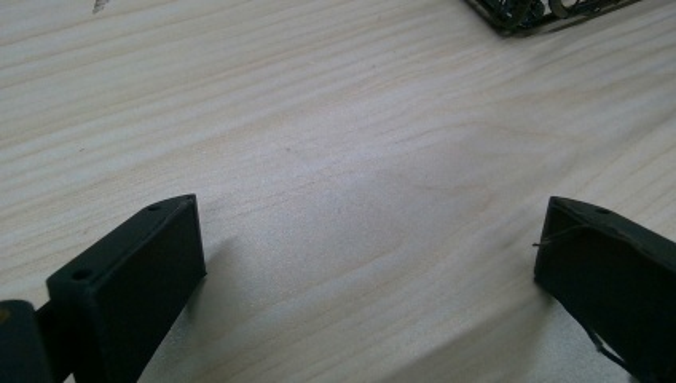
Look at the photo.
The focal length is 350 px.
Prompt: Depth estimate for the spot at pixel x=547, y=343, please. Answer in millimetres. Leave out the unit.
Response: 91

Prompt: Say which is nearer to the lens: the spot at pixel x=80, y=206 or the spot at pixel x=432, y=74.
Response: spot at pixel x=80, y=206

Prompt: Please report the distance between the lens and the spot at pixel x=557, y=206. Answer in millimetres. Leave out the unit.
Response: 77

